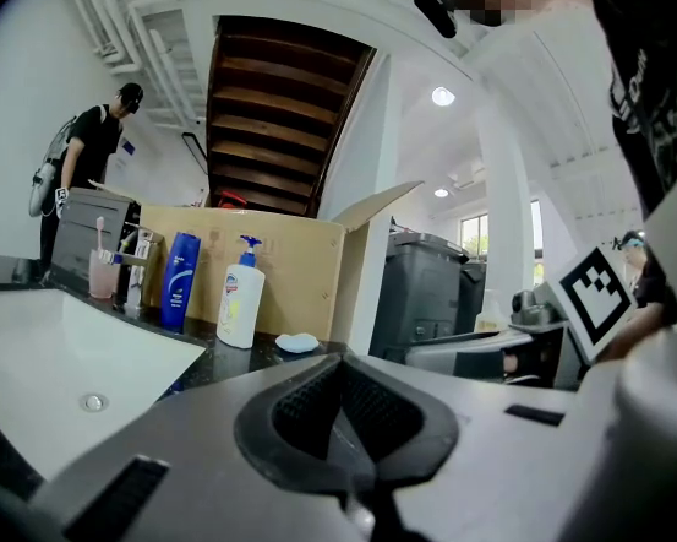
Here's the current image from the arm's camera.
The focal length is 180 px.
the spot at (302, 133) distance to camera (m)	1.574
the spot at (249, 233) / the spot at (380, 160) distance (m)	0.701
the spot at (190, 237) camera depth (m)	0.308
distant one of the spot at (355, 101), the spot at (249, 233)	spot at (355, 101)
